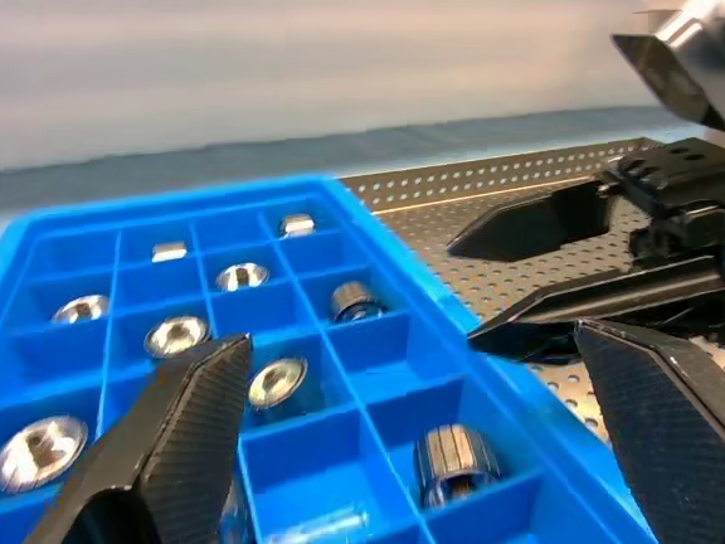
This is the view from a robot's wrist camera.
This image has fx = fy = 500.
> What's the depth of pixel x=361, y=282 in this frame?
Somewhere near 317 mm.
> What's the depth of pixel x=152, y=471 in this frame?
Somewhere near 61 mm.
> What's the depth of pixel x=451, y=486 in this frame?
Somewhere near 189 mm.
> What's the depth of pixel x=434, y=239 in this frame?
Somewhere near 475 mm.
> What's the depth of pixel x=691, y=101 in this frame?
Somewhere near 149 mm.
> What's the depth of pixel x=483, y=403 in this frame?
Somewhere near 210 mm.
